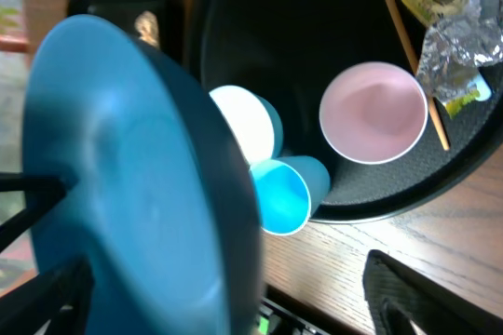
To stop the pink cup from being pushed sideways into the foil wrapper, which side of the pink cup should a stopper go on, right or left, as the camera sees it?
right
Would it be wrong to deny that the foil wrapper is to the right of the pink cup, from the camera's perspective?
yes
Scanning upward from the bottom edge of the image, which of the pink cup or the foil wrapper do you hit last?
the foil wrapper
